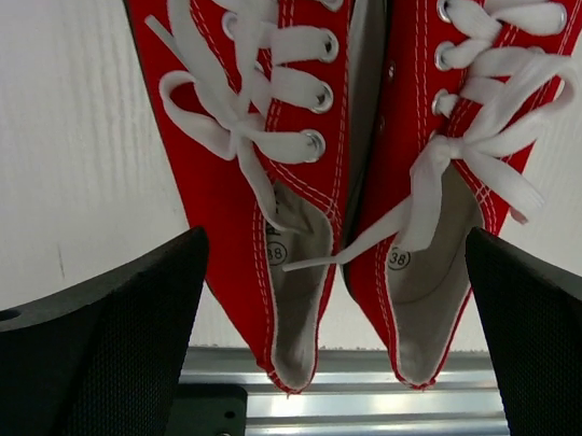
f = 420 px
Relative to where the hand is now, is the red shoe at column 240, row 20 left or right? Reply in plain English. Aligning the TCP with the red shoe at column 240, row 20 requires a shift to the left.
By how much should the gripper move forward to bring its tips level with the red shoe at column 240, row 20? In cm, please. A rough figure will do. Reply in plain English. Counting only the direction the gripper points, the red shoe at column 240, row 20 is ahead of the jaw tips by 3cm.
